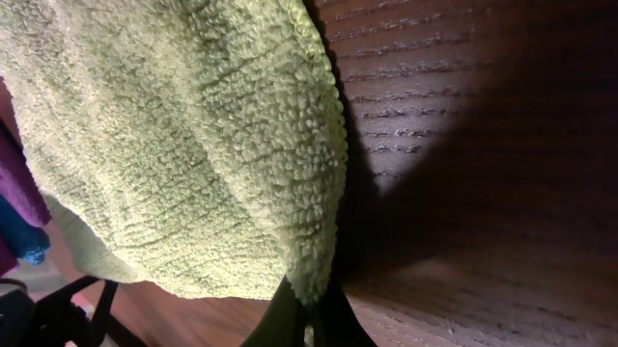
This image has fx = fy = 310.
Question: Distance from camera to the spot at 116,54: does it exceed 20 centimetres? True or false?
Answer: false

